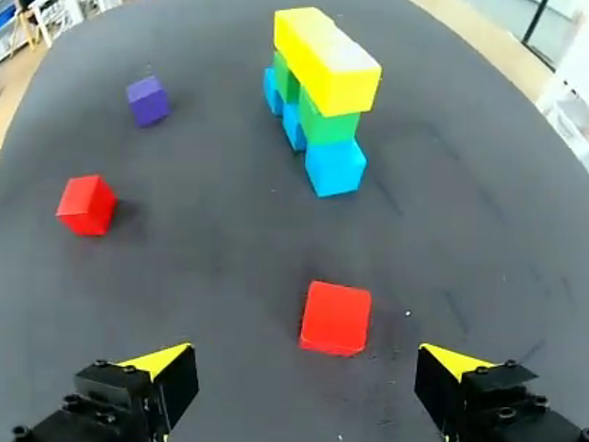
Q: State how much farther from the camera the spot at [240, 78] is than the spot at [304, 380].
A: 5.0 inches.
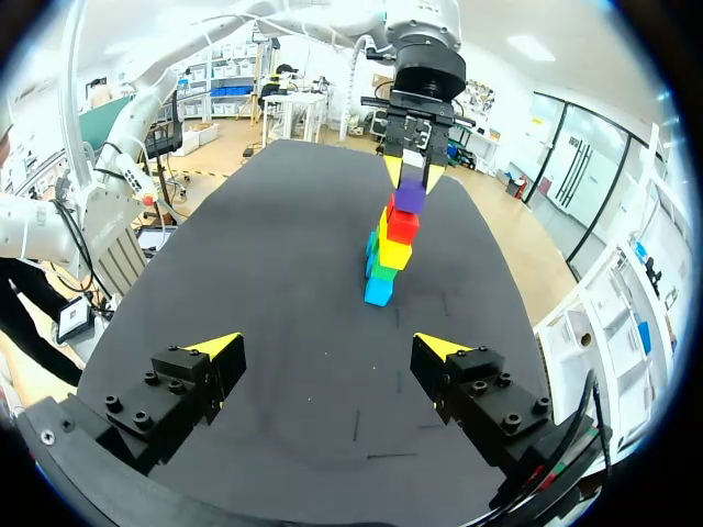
Q: State how much farther from the camera the spot at [346, 71] is than the spot at [214, 251].
A: 109.9 inches.
